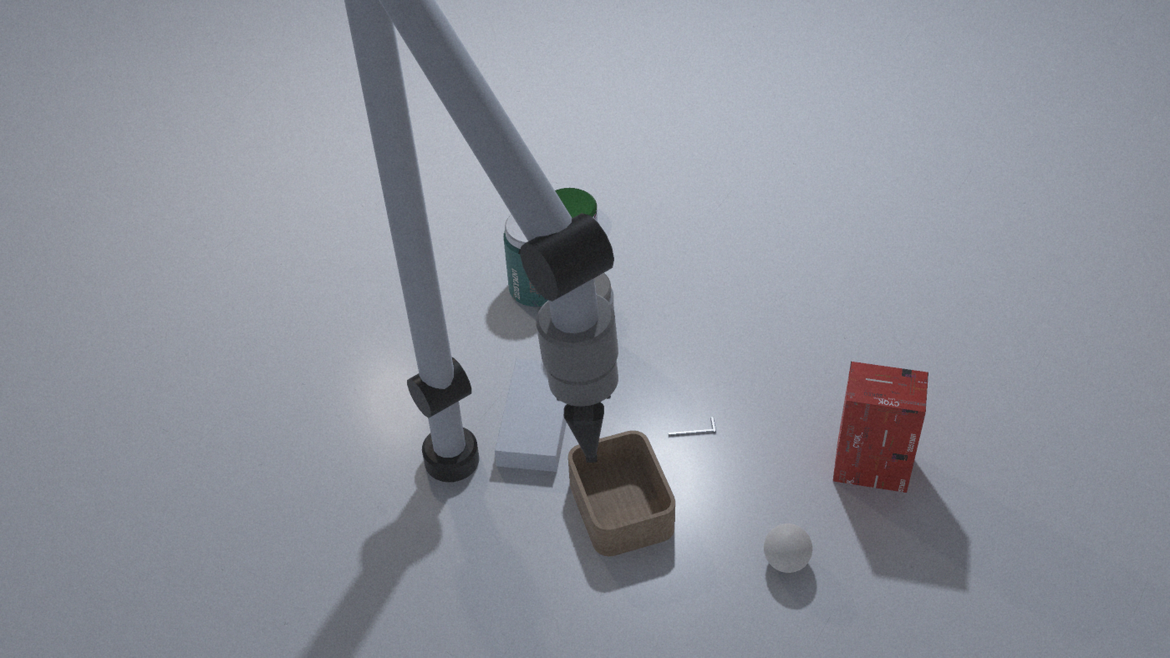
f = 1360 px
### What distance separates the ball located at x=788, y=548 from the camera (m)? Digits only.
1.57

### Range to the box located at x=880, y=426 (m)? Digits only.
1.60

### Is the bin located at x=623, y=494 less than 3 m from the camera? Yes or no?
Yes.

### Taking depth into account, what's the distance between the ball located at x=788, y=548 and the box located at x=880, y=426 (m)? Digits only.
0.18

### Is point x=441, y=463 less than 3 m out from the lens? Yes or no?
Yes.

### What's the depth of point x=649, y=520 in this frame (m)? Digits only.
1.60

